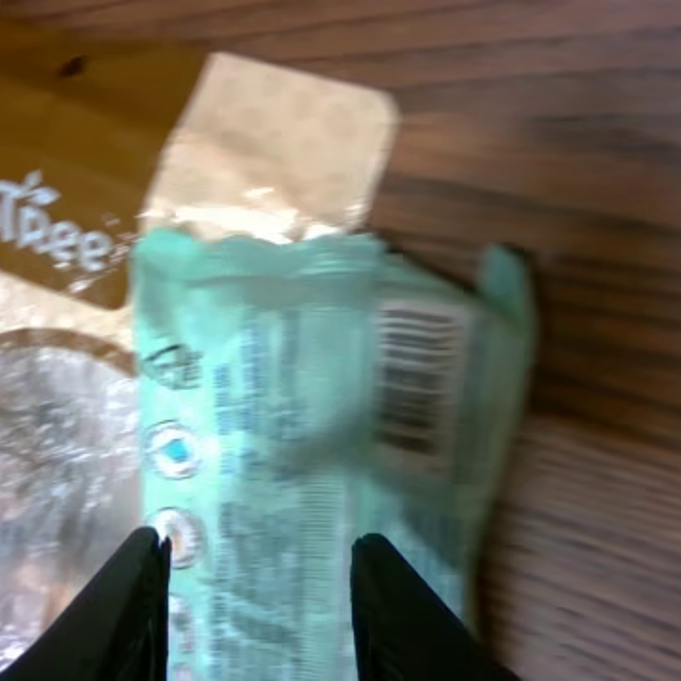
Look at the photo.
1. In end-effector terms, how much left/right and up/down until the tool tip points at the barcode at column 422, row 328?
It needs 2.5 cm right and 2.8 cm up.
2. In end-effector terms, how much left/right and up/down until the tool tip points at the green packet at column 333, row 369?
It needs 1.0 cm right and 2.0 cm up.
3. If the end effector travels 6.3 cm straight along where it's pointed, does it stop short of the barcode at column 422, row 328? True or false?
false
